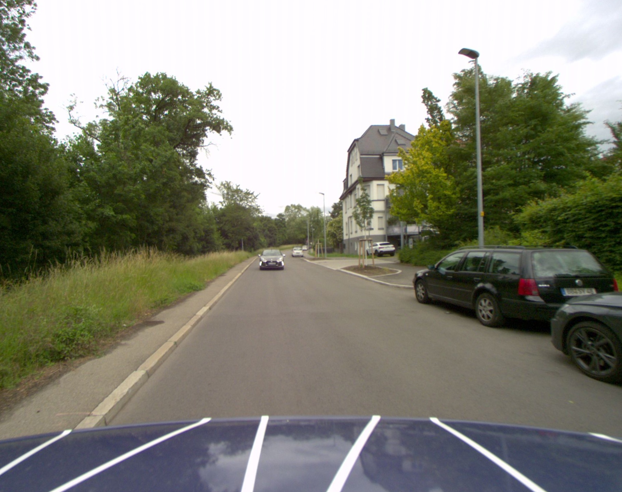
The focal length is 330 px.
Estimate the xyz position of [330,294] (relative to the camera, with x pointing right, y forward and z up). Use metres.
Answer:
(0.57, 11.18, -1.64)

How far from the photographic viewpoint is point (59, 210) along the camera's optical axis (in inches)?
507

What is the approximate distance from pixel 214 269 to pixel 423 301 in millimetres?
12219

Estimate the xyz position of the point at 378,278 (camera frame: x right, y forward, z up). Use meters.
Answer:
(2.89, 15.30, -1.49)

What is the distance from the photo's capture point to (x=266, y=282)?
49.2ft

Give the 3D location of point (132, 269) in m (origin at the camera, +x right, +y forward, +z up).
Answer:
(-5.84, 10.03, -0.78)

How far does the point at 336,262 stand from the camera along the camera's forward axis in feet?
95.8

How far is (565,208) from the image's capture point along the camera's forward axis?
10319 millimetres

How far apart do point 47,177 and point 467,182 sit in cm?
2271

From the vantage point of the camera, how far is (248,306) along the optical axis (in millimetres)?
9253

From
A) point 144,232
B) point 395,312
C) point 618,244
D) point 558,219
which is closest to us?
point 395,312

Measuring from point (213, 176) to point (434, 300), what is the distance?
26.0 meters

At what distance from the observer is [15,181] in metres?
10.1

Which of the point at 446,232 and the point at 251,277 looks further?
the point at 446,232

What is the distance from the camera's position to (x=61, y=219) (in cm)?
1406

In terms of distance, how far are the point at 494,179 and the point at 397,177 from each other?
17.6 feet

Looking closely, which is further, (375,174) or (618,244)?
(375,174)

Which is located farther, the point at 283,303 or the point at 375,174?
the point at 375,174

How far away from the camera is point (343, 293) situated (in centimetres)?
1150

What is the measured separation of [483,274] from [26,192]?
48.4 feet

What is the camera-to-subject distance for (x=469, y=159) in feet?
66.3

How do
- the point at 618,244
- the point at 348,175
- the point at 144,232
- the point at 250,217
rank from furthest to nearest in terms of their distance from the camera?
the point at 250,217
the point at 348,175
the point at 144,232
the point at 618,244

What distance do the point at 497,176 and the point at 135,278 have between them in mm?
16997
